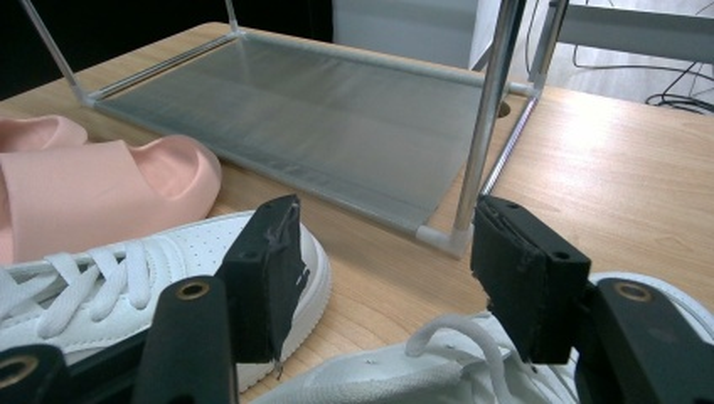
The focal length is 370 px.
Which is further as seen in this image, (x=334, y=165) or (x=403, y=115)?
(x=403, y=115)

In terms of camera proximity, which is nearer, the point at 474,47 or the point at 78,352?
the point at 78,352

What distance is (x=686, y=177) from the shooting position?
307mm

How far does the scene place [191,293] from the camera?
6.5cm

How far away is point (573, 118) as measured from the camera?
37.8 centimetres

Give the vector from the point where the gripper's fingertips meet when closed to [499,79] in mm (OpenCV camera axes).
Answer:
(57, -63, 56)

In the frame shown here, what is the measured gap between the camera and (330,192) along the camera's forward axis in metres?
0.303

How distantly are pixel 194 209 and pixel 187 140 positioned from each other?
0.221 feet

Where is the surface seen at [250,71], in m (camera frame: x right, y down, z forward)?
(-0.144, -0.176, 0.495)

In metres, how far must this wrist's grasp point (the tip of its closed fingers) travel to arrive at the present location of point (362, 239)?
0.162

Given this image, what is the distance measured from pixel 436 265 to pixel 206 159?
0.196m

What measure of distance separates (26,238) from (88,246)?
3.0cm

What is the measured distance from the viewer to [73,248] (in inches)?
8.81

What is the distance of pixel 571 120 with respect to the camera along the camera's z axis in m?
0.377

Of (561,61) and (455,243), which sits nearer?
(455,243)

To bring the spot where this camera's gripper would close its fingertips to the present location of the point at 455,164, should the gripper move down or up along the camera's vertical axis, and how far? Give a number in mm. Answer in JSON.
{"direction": "up", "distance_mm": 40}

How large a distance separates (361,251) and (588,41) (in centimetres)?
161.1

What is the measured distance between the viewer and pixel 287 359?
21.0cm

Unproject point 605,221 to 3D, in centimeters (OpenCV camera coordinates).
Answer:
(18.9, 1.5, 27.6)

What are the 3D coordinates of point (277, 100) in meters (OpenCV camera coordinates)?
(-0.094, -0.120, 0.434)

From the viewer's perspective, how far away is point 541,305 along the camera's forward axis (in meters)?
0.073

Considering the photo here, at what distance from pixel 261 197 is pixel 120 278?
0.152 meters

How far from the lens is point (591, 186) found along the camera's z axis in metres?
0.304

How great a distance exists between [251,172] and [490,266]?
0.282m

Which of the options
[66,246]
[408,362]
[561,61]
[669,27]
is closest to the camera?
[408,362]

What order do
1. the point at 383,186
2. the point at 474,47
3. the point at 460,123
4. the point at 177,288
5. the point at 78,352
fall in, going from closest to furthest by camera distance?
the point at 177,288
the point at 78,352
the point at 383,186
the point at 460,123
the point at 474,47

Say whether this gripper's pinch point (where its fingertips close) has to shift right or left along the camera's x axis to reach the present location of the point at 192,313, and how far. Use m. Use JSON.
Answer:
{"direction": "left", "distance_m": 0.036}
